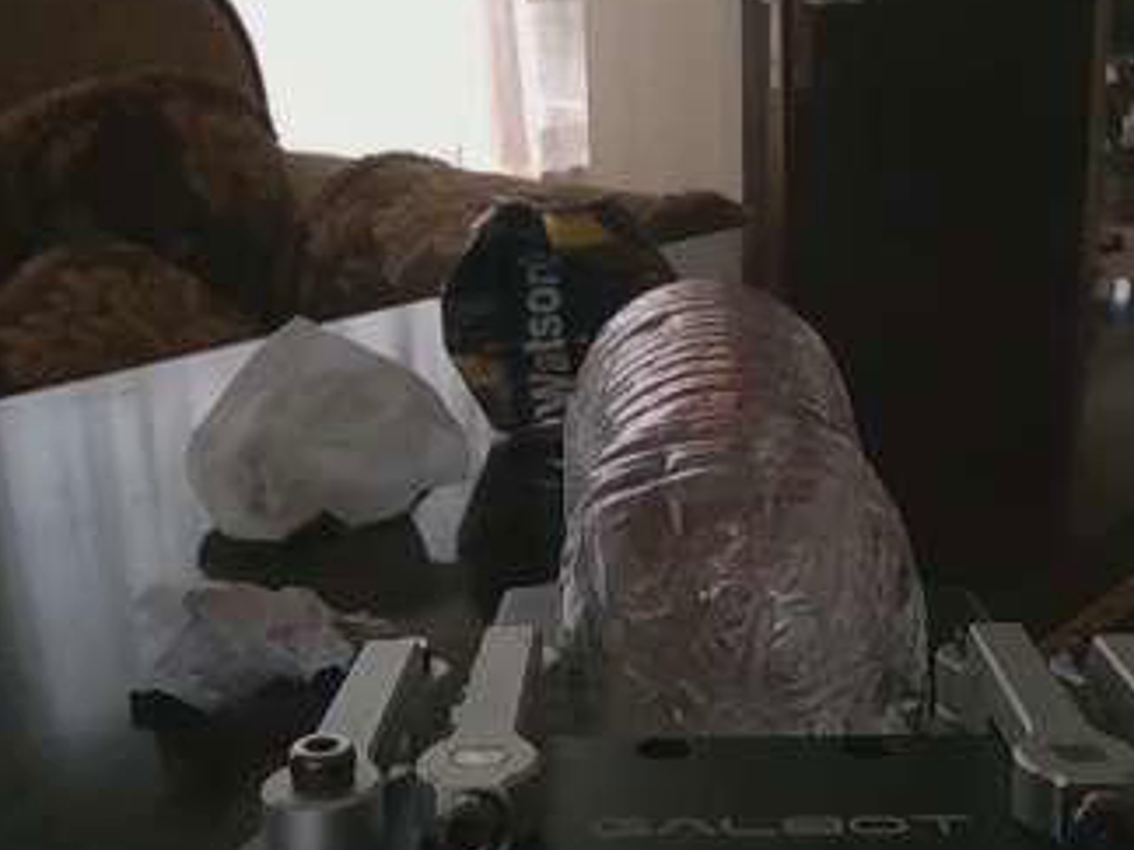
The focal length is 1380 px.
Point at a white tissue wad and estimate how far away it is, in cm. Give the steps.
Position in the image: (320, 431)
Edge pixels: (202, 498), (415, 378)
Size in pixels = sqrt((415 - 202)^2 + (498 - 378)^2) = 244 px
Physical size: about 8.4 cm
Distance = focal length * physical size / size in pixels = 1380 * 8.4 / 244 = 47.5 cm
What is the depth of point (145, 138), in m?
1.651
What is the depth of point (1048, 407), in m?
0.610
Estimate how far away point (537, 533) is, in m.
0.477
